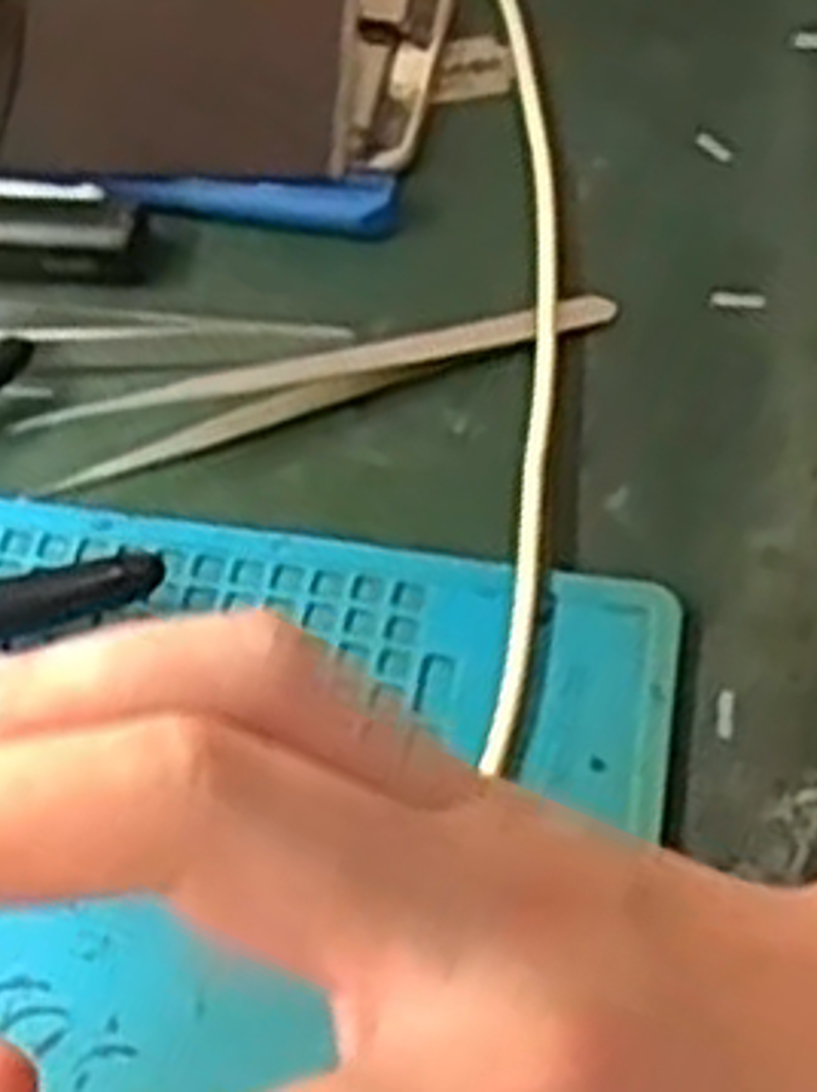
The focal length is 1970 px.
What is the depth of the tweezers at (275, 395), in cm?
41.5
